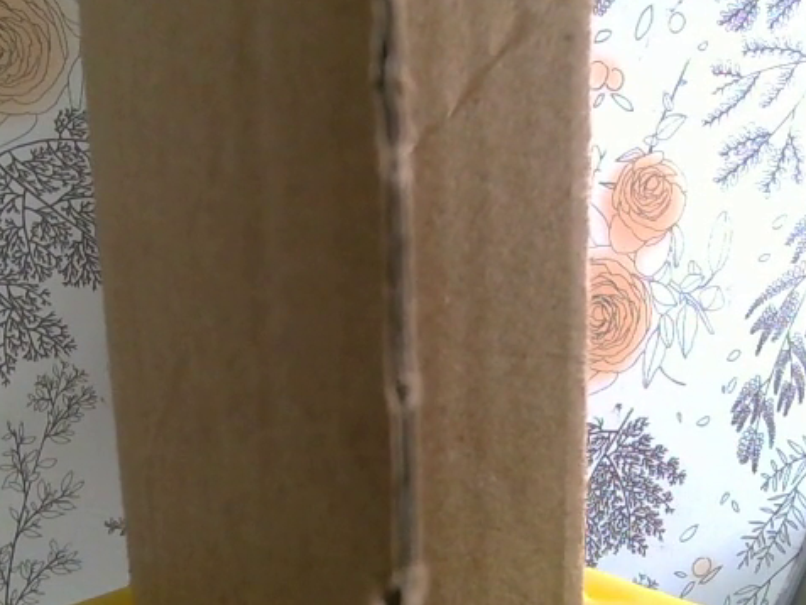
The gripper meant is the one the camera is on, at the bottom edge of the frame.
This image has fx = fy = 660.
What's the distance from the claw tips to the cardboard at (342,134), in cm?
6.6 centimetres away.
